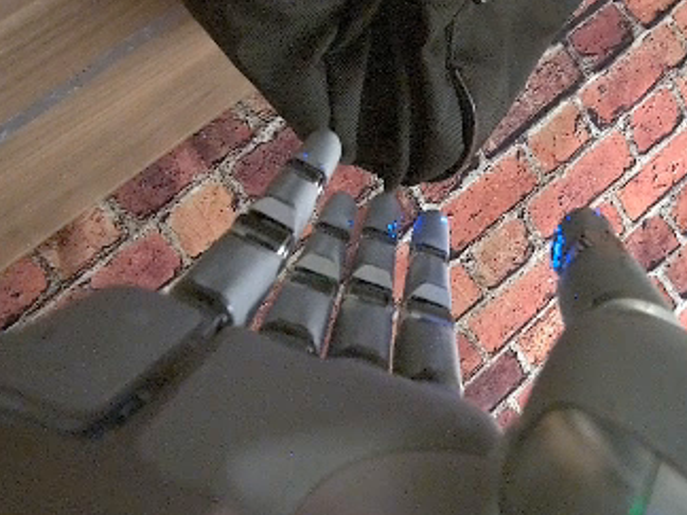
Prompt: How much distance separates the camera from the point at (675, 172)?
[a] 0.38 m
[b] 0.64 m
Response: b

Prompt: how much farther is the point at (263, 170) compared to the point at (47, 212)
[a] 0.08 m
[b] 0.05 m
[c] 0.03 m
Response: a

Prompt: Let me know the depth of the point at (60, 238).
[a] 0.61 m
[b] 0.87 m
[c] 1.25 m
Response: a

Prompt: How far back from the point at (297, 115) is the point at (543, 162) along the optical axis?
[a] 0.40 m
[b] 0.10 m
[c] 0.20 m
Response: a

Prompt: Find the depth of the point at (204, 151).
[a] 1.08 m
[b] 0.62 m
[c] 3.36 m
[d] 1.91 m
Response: b

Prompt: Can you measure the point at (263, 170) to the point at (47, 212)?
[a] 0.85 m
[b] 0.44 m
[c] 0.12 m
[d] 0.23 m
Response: d

